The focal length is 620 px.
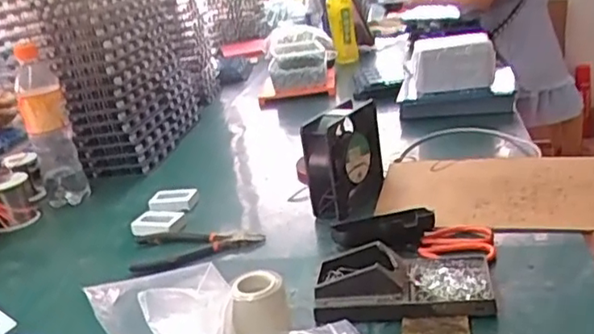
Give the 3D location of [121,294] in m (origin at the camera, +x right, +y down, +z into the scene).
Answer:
(-0.131, 0.095, 0.461)

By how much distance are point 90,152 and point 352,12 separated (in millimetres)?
876

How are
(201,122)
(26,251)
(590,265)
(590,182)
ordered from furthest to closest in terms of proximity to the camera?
(201,122) > (26,251) > (590,182) > (590,265)

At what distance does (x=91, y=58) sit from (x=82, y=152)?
0.519ft

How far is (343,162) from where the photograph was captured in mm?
734

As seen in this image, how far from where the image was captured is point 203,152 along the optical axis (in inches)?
47.89

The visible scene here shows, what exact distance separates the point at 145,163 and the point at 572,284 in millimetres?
702

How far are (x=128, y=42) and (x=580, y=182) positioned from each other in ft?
2.416

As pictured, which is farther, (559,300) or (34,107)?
(34,107)

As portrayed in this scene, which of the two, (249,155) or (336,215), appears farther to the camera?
(249,155)

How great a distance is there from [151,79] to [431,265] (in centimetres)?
70.2

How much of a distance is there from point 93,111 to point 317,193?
0.455 metres

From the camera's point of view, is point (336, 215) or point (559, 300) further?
point (336, 215)

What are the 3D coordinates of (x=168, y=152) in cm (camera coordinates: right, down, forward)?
(-23.1, -2.7, 111.6)

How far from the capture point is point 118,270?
0.705 meters

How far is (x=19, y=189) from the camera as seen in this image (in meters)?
0.887

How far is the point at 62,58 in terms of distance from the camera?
98.2cm

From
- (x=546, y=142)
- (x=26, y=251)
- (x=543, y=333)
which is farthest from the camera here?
(x=546, y=142)

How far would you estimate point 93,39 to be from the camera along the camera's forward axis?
3.170 ft

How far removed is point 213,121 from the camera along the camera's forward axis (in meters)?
1.399

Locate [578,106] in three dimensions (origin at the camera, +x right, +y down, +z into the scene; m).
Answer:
(0.921, -0.199, 2.017)

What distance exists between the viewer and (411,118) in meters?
1.047

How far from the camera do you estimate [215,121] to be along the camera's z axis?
4.653 feet
